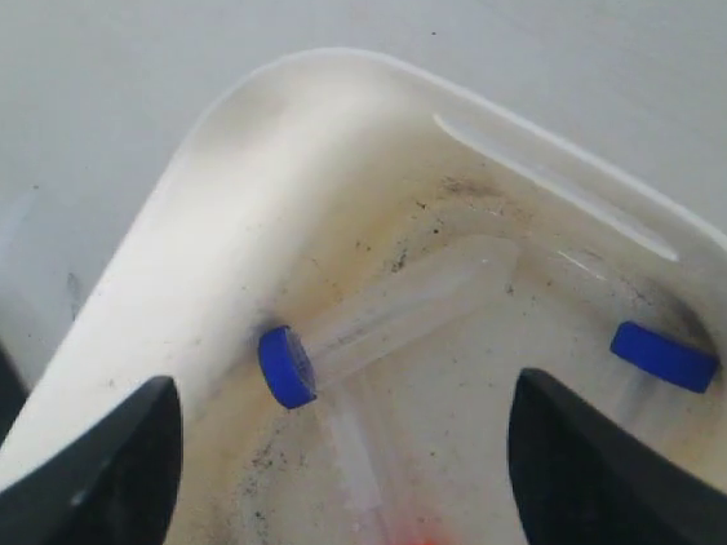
Find how much deeper the spot at pixel 147,300 is than the spot at pixel 78,503 in this image. (Unit: centimetres) Round it.
15 cm

Quick check: how far is the spot at pixel 256,116 from the spot at pixel 78,503? (Unit: centimetres) Round it.
15 cm

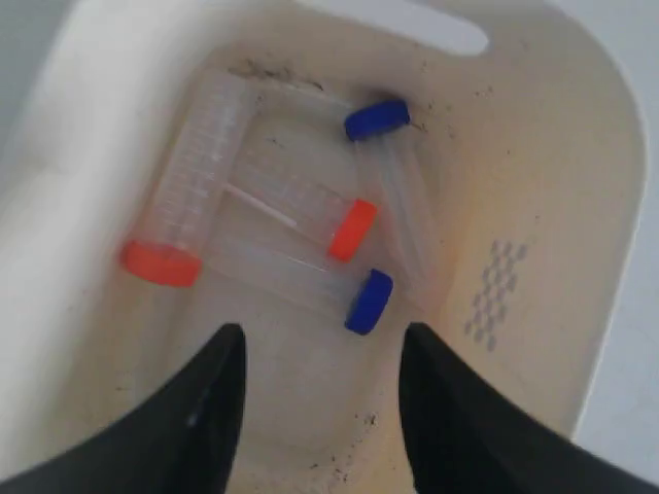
Find how much deeper the spot at pixel 234,19 is than the spot at pixel 97,62 in this image. (Unit: centimetres) Round it.
4 cm

Quick check: how far is the spot at pixel 97,62 from the spot at pixel 324,207? (Unit: centimetres) Round it.
16 cm

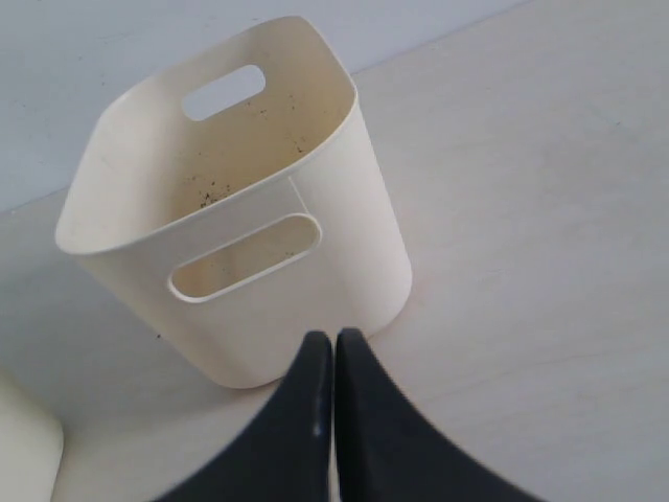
Quick check: how far is the spot at pixel 166,469 from the spot at pixel 293,317? (Unit: centimetres) Round it.
13 cm

